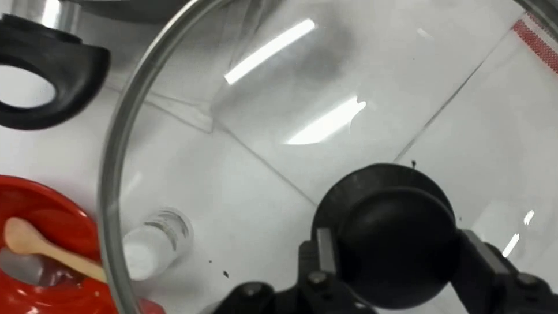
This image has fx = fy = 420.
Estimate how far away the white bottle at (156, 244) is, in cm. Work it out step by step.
Actual size ≈ 3.6 cm
Edge pixels: (140, 224), (171, 264)
Size in pixels = √((171 - 140)² + (264 - 224)²) = 51 px
Distance = focal length × actual size / size in pixels = 420 × 3.6 / 51 = 29.6 cm
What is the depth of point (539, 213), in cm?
35.4
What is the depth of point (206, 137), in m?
0.340
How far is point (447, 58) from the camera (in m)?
0.325
